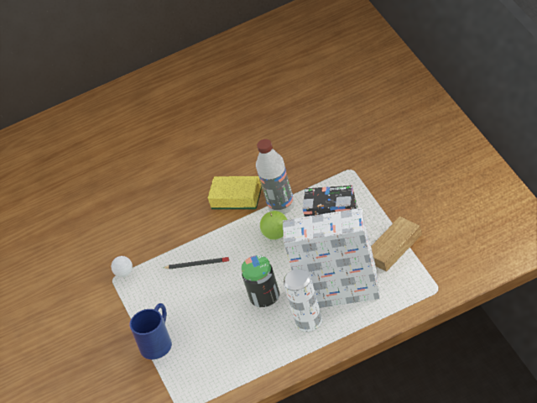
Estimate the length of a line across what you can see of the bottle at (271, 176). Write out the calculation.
Physical size ≈ 5.6 cm
Edge pixels: (260, 180), (286, 172)
Size in pixels = √((286 − 260)² + (180 − 172)²) = 27 px
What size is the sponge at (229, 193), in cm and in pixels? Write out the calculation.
Physical size ≈ 10.9 cm
Edge pixels: (209, 193), (260, 193)
Size in pixels = 260 − 209 = 51 px
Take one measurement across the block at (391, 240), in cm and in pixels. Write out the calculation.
Physical size ≈ 6.0 cm
Edge pixels: (383, 232), (404, 252)
Size in pixels = √((404 − 383)² + (252 − 232)²) = 29 px
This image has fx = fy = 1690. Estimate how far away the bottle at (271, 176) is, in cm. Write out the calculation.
Depth = focal length × physical size ÷ size in pixels = 1690 × 5.6 ÷ 27 = 350.5 cm
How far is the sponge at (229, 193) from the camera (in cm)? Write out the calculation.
Depth = focal length × physical size ÷ size in pixels = 1690 × 10.9 ÷ 51 = 361.2 cm
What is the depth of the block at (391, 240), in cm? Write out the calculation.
Depth = focal length × physical size ÷ size in pixels = 1690 × 6.0 ÷ 29 = 349.7 cm
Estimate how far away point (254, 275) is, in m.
3.323
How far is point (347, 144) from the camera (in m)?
3.673
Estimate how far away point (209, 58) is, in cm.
397.5
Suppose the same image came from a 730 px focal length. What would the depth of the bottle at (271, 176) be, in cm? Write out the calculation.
Depth = focal length × physical size ÷ size in pixels = 730 × 5.6 ÷ 27 = 151.4 cm
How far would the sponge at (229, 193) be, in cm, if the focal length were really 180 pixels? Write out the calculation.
Depth = focal length × physical size ÷ size in pixels = 180 × 10.9 ÷ 51 = 38.5 cm
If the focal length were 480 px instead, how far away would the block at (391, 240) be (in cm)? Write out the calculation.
Depth = focal length × physical size ÷ size in pixels = 480 × 6.0 ÷ 29 = 99.3 cm
